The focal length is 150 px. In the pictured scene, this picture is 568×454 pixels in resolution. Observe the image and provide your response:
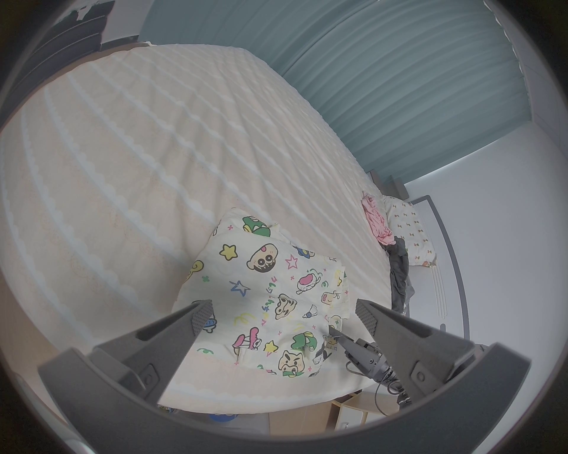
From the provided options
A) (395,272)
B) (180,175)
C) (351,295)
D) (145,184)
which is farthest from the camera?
(395,272)

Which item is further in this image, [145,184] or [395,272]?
[395,272]

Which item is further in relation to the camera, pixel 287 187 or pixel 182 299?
pixel 287 187

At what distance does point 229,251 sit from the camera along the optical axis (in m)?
0.20

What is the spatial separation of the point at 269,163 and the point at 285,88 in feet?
2.57

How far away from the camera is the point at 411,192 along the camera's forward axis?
138.8 centimetres

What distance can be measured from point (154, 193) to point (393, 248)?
104.5 centimetres

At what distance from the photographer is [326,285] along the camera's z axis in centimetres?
29.7

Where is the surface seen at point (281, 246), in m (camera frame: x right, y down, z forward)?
(-0.004, 0.032, 0.244)

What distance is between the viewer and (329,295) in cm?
29.9

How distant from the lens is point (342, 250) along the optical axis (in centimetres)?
46.2

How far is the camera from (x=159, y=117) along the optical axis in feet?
0.67

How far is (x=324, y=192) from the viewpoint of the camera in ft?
1.69

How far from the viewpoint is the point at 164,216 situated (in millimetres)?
180

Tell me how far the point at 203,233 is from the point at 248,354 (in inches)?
7.40

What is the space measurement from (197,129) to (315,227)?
36.3 cm

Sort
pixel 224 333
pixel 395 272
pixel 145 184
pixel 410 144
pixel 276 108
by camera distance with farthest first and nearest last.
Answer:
pixel 410 144, pixel 395 272, pixel 276 108, pixel 145 184, pixel 224 333

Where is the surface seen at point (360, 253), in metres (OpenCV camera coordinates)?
(0.299, 0.102, 0.554)

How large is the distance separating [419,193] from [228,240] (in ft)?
6.40

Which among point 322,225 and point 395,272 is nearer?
point 322,225

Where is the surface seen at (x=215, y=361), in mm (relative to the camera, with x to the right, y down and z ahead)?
(-88, 173, 147)

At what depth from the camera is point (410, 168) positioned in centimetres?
136.7

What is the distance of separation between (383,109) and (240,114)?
1341mm
